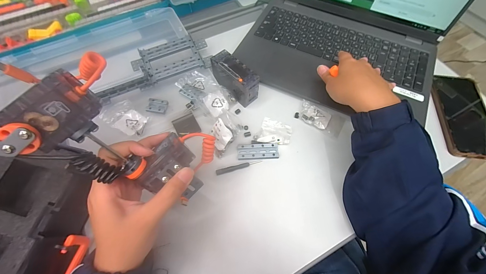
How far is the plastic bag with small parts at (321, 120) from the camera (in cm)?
35.3
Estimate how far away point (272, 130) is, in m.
0.33
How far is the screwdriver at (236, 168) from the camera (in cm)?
32.1
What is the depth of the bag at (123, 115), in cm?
34.0
